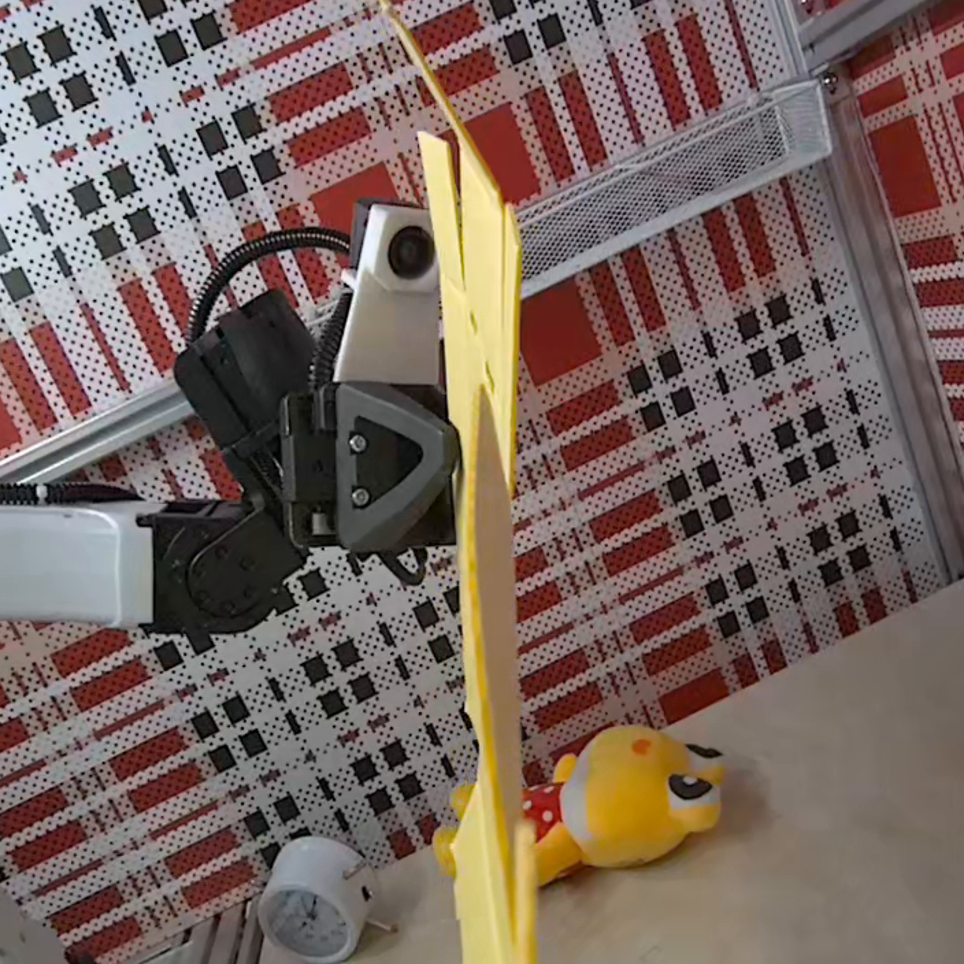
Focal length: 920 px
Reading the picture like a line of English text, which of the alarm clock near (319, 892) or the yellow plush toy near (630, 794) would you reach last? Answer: the yellow plush toy
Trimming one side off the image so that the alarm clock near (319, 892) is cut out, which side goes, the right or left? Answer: left
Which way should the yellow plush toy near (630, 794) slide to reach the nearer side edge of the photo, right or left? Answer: right
